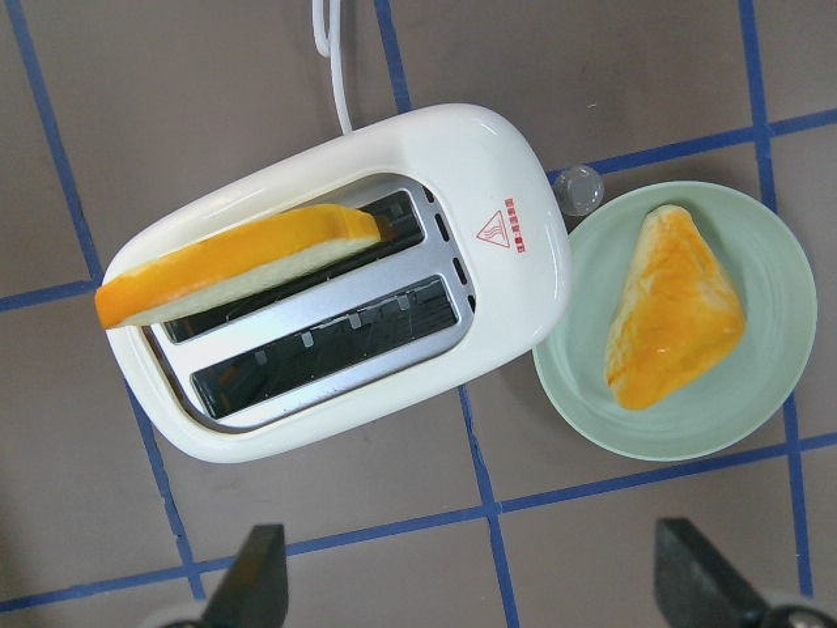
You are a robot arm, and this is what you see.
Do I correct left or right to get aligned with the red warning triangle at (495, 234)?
Right, I think.

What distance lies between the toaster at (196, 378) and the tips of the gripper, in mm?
184 millimetres.

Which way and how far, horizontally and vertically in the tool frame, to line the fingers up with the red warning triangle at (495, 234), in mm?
It's 21 millimetres right and 80 millimetres up.

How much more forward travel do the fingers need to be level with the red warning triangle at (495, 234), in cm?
Roughly 12.3 centimetres ahead of the tips.

